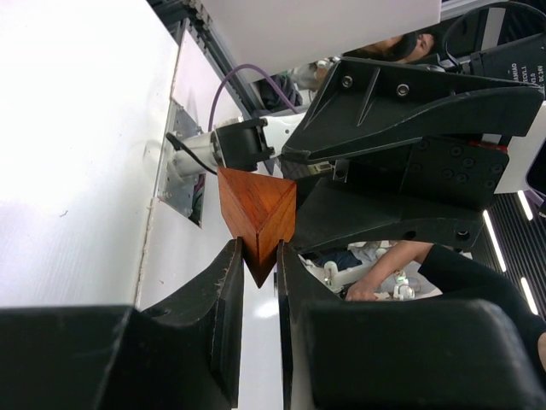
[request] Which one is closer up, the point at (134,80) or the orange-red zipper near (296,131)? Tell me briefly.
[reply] I can't see the orange-red zipper here.
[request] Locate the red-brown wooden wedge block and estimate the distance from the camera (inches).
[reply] (256,205), 5.4 inches
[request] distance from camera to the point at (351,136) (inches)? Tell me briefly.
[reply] Along the camera's viewing axis, the point at (351,136) is 5.9 inches out.
